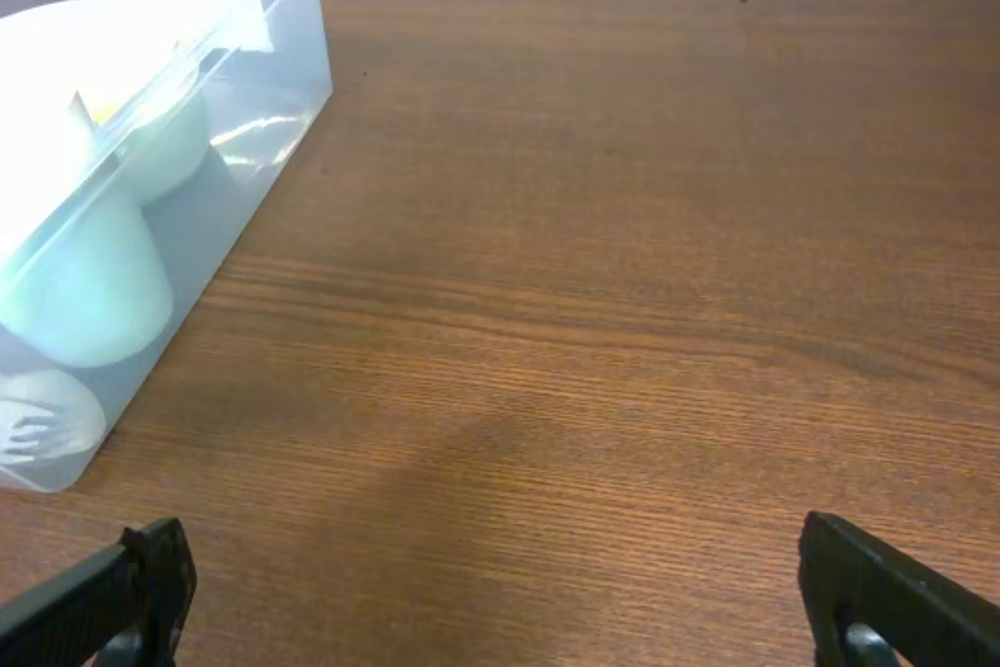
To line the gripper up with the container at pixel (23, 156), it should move 156 millimeters left and 41 millimeters up.
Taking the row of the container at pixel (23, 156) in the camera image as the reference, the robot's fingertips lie below it.
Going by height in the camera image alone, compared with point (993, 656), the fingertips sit higher.
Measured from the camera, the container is 201 millimeters away.
